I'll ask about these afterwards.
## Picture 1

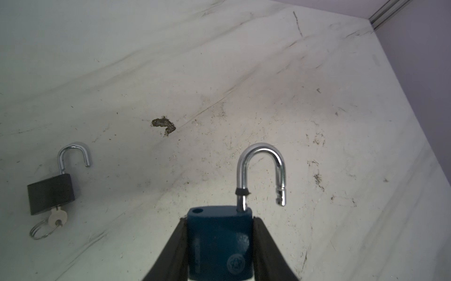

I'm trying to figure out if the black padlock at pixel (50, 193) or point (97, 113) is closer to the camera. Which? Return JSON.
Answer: {"result": "black padlock at pixel (50, 193)"}
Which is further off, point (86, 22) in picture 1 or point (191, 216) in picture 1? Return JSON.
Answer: {"result": "point (86, 22) in picture 1"}
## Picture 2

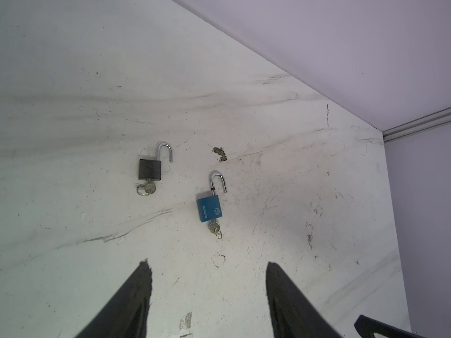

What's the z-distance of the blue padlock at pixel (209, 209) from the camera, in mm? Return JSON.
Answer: {"result_mm": 304}
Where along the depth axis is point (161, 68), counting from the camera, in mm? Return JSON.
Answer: {"result_mm": 335}
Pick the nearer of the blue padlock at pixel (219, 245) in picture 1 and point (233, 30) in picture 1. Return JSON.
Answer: {"result": "blue padlock at pixel (219, 245) in picture 1"}
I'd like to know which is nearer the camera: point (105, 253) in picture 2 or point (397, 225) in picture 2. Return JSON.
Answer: {"result": "point (105, 253) in picture 2"}
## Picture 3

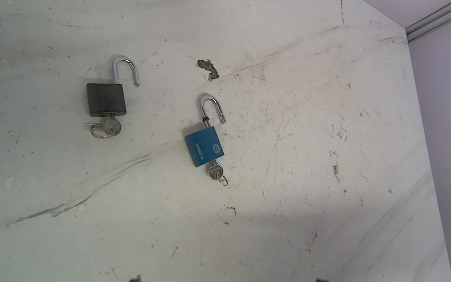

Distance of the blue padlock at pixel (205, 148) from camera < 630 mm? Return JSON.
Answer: {"result": true}
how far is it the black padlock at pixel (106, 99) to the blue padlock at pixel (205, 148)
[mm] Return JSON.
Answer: {"result_mm": 110}
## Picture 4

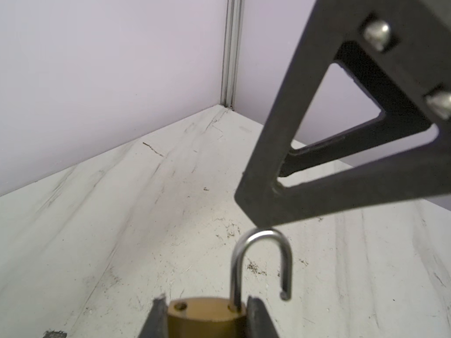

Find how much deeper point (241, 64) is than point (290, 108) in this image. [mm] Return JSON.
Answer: {"result_mm": 712}
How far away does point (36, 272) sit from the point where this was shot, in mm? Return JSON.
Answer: {"result_mm": 383}
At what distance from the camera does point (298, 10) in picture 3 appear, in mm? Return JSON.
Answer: {"result_mm": 469}
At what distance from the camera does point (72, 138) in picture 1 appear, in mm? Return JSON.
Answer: {"result_mm": 187}
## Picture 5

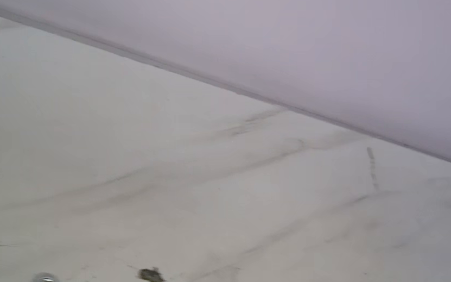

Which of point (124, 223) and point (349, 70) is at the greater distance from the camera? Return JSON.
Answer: {"result": "point (349, 70)"}
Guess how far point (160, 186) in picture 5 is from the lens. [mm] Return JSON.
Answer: {"result_mm": 415}
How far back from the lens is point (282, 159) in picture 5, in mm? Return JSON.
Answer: {"result_mm": 519}
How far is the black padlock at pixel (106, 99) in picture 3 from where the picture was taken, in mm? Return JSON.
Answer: {"result_mm": 261}
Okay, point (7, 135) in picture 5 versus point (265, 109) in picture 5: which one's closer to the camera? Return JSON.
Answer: {"result": "point (7, 135) in picture 5"}
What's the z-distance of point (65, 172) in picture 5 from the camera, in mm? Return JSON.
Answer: {"result_mm": 375}
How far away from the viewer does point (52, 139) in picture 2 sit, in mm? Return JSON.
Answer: {"result_mm": 234}
